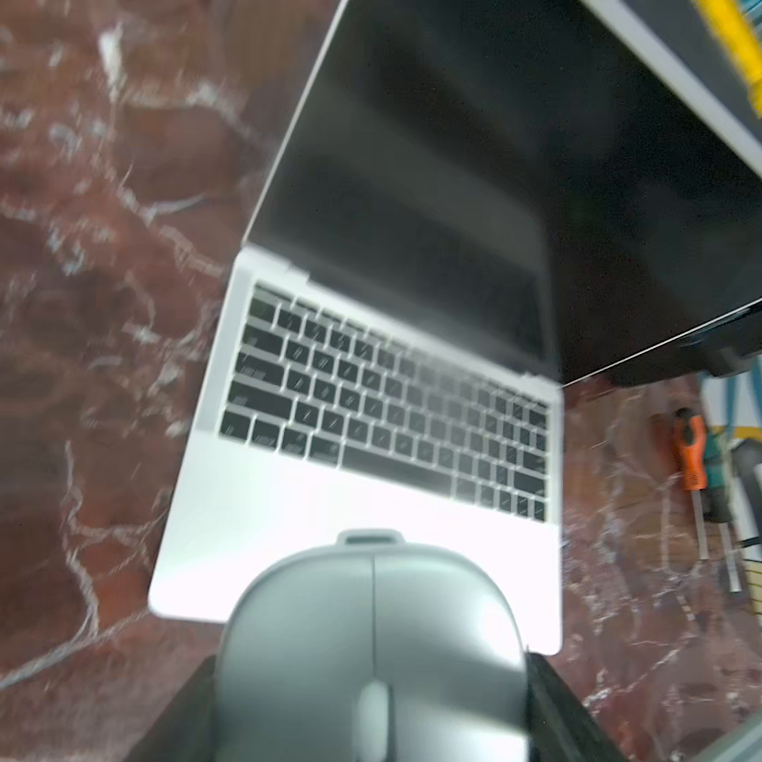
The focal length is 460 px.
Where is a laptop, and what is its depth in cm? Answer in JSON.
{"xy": [379, 414], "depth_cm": 33.0}
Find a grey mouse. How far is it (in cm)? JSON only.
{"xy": [369, 663], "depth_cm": 7.6}
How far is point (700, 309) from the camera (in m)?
0.32
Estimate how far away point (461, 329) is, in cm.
37.2
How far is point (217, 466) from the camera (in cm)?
26.7
